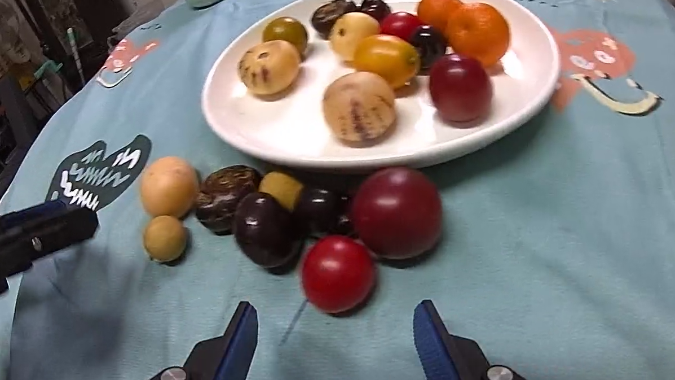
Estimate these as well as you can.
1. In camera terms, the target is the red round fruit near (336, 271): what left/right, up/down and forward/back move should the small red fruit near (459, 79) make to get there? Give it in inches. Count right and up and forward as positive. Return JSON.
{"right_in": -2.6, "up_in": -3.7, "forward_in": -1.2}
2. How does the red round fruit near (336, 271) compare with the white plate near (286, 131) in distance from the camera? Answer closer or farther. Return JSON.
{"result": "closer"}
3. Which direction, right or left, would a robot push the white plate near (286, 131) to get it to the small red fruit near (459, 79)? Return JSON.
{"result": "right"}
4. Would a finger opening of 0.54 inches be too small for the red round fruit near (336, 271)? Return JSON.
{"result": true}
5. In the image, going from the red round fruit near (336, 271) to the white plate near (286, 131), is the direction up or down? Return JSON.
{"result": "up"}
